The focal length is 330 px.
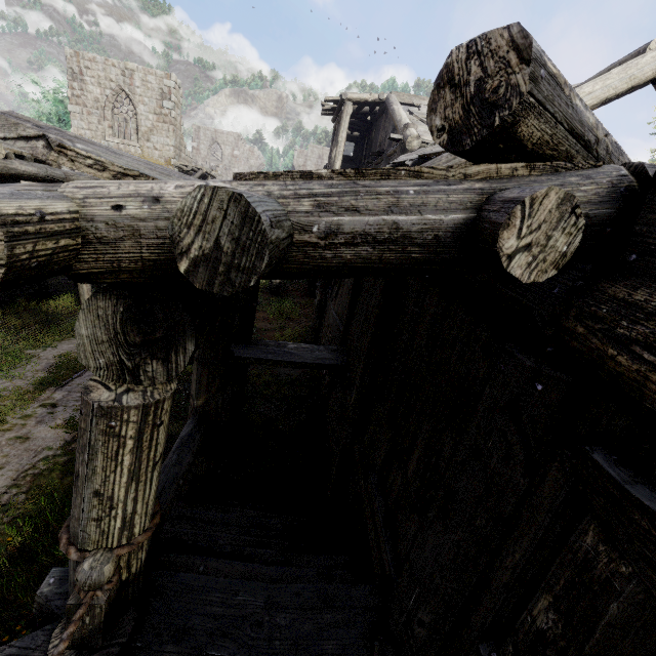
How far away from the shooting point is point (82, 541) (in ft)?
6.00

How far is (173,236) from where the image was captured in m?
0.96

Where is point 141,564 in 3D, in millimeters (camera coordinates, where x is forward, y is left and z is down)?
(2125, 1205, 1531)

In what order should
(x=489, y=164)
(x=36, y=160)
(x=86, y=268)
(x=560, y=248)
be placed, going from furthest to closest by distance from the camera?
(x=36, y=160) → (x=489, y=164) → (x=86, y=268) → (x=560, y=248)

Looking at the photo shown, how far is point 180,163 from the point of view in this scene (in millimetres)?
22828

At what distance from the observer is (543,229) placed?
1149 millimetres

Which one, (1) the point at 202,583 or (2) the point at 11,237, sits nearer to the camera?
(2) the point at 11,237

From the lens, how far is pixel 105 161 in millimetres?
2105

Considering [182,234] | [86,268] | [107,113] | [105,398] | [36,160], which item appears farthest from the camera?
[107,113]

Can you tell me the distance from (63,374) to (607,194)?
10567mm

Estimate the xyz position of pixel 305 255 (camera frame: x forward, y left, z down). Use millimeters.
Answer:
(1352, 91, -298)

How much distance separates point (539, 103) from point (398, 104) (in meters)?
17.1

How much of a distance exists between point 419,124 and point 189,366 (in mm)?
13212

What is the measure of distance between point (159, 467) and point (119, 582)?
82cm

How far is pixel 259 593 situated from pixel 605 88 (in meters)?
8.44

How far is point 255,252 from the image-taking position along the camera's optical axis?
38.3 inches

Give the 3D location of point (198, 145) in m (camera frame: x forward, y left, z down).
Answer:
(42.75, 16.90, -23.85)

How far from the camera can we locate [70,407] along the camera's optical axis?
713cm

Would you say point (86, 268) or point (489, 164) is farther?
point (489, 164)

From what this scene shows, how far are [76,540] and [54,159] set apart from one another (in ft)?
7.41

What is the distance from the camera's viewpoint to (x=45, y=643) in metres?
2.04

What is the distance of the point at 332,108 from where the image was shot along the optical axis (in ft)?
61.8

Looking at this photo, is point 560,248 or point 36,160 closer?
point 560,248
